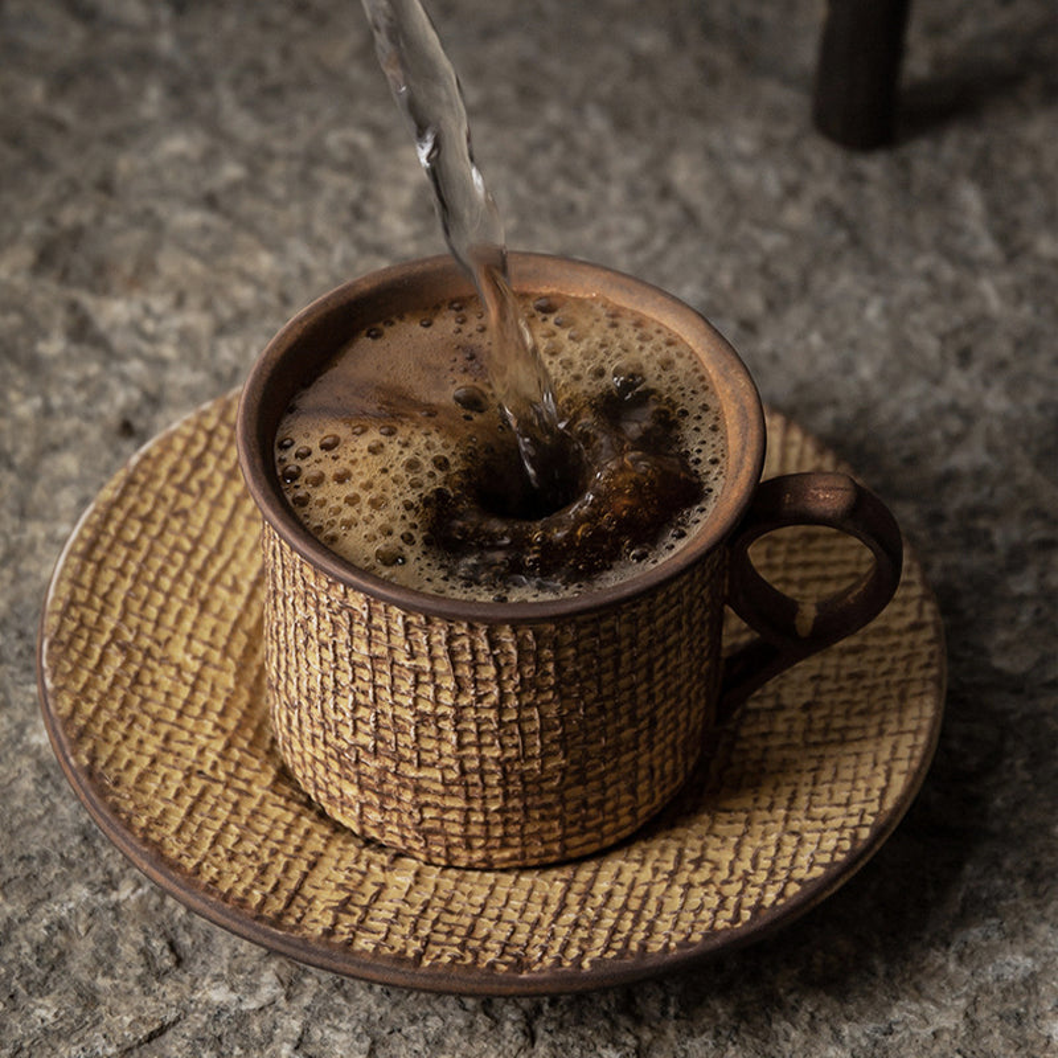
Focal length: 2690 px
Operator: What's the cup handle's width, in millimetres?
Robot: approximately 25 mm
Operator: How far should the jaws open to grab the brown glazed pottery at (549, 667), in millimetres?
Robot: approximately 91 mm
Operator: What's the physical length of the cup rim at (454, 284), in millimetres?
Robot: approximately 80 mm
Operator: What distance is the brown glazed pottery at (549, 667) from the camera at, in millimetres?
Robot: approximately 391 mm
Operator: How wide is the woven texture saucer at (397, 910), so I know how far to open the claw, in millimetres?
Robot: approximately 135 mm
